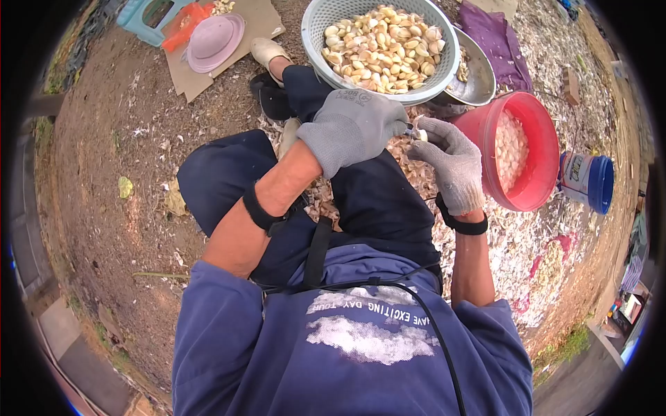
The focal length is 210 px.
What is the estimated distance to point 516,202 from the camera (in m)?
0.434

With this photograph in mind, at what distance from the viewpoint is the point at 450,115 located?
0.660 m

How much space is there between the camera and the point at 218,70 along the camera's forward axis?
60.4 cm

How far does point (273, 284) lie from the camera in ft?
1.265

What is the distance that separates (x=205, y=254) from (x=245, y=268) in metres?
0.062

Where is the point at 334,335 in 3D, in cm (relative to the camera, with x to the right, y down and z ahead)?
(-0.3, 12.6, 19.3)

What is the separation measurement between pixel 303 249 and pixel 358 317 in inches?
7.45

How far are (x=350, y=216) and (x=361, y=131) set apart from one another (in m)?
0.219

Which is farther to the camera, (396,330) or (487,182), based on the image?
(487,182)

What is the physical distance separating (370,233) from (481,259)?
216 millimetres

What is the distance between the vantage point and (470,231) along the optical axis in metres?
0.283

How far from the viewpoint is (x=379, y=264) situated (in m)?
0.358

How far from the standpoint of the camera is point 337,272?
0.359 m

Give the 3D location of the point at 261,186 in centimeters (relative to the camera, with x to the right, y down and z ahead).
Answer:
(-9.1, -3.1, 24.4)

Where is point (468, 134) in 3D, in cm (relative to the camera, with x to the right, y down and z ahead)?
(33.6, -20.0, 44.7)

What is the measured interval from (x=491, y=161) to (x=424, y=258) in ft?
0.853

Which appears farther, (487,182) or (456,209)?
(487,182)

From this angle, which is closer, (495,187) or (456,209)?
(456,209)

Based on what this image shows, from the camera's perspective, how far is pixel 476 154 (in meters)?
0.256

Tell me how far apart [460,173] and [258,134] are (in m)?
0.475

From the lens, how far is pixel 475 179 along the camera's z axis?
253 mm

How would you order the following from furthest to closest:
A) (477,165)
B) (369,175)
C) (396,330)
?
1. (369,175)
2. (477,165)
3. (396,330)

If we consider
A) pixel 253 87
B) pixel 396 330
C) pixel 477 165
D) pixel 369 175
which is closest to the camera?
pixel 396 330
